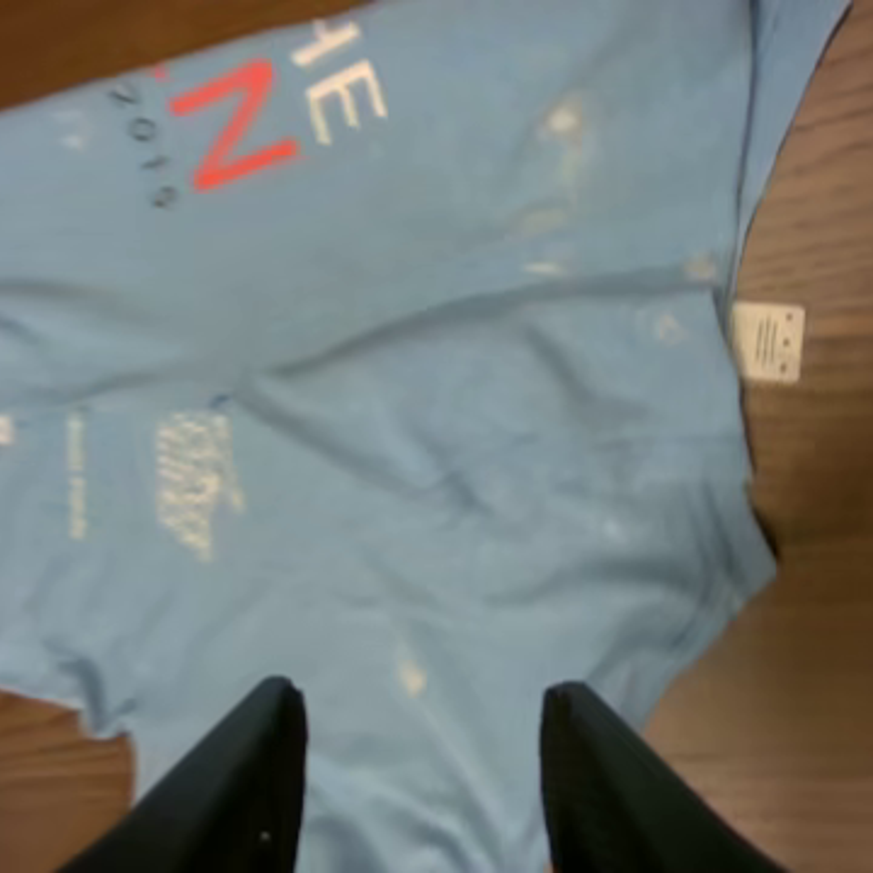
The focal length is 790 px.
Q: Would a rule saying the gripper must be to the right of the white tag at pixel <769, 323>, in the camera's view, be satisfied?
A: no
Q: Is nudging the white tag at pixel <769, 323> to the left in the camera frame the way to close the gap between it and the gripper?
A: yes
